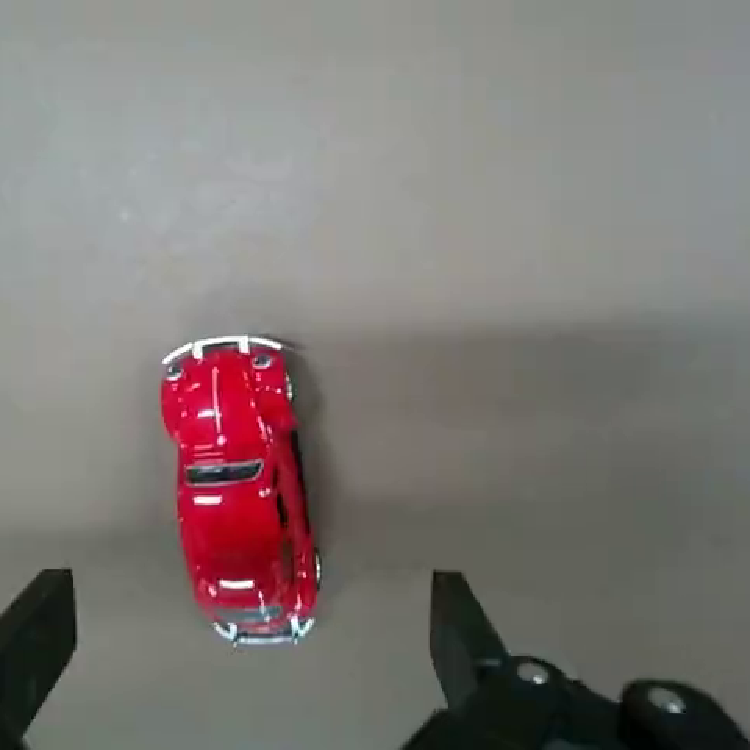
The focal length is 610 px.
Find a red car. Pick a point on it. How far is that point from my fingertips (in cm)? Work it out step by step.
Where the fingertips would meet: at (256, 580), depth ≈ 15.6 cm
Red car: at (252, 558), depth ≈ 19.9 cm
Ahead = object depth - fingertip depth = 19.9 - 15.6 = 4.3 cm
Right of the fingertips ≈ -0.4 cm
Down from the fingertips ≈ 0.7 cm
Distance = √(ahead² + right² + down²) = √(4.3² + (-0.4)² + 0.7²) = 4.4 cm
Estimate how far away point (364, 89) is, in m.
0.20
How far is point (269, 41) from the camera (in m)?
0.20
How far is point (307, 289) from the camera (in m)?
0.21
